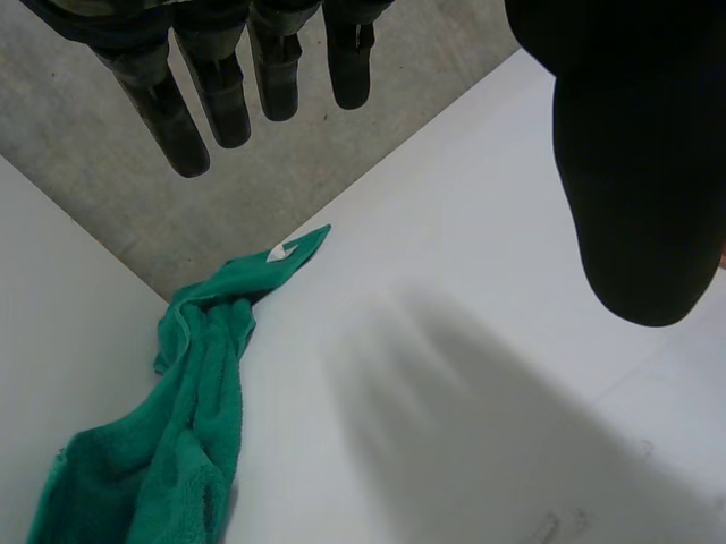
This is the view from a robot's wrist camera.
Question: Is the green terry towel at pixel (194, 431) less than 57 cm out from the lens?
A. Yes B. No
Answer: A

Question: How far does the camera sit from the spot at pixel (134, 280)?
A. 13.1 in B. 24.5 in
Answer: B

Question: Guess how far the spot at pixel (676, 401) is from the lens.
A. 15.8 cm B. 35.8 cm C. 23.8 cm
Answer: A

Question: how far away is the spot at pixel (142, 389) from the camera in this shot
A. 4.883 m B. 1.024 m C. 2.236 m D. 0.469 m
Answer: D

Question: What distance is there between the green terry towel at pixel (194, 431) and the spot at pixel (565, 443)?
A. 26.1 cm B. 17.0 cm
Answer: A

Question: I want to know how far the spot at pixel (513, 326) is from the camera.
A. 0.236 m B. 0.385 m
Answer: A

